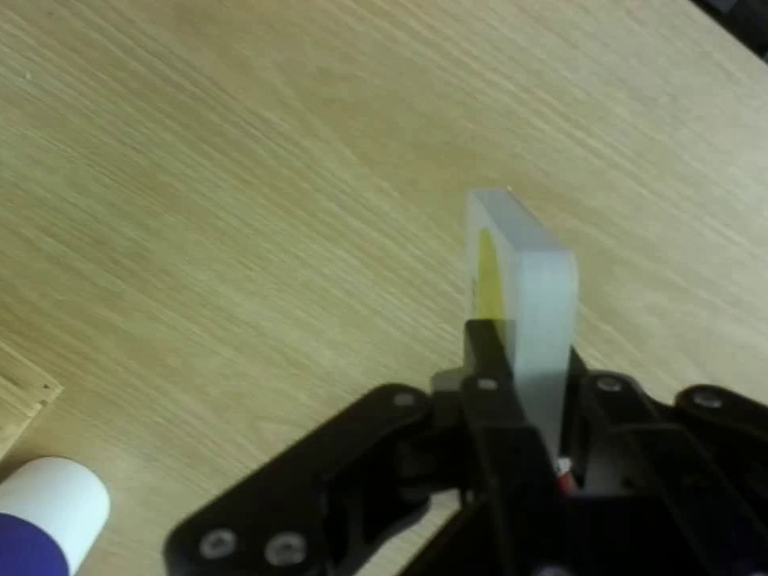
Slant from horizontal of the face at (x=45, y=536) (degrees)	87
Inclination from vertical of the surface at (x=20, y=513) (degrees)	4
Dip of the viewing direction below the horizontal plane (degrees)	71
